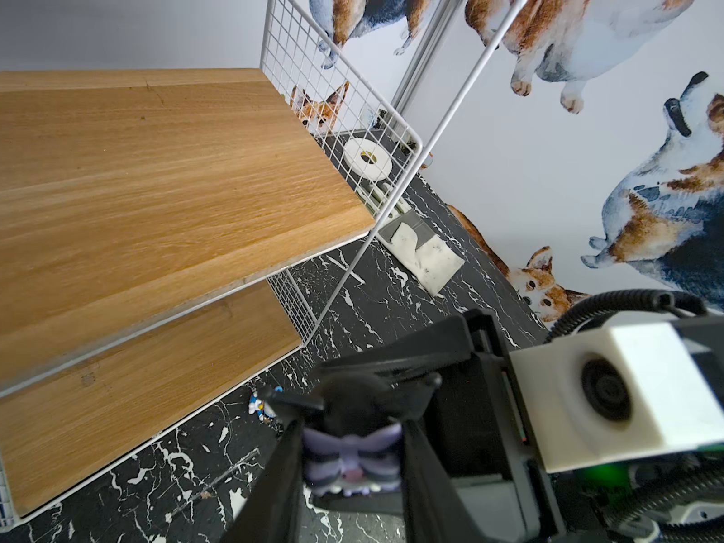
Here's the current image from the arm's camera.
true distance the point at x=37, y=511 to the point at x=52, y=521	1.5 centimeters
the point at x=52, y=521 distance to camera	26.4 centimeters
closer: the point at x=114, y=479 or the point at x=94, y=272	The point at x=94, y=272
depth reading for the point at x=37, y=511	26.0 centimeters
the point at x=97, y=270 or the point at x=621, y=61 in front	The point at x=97, y=270
the point at x=340, y=44 distance from viewpoint	57.0 centimeters
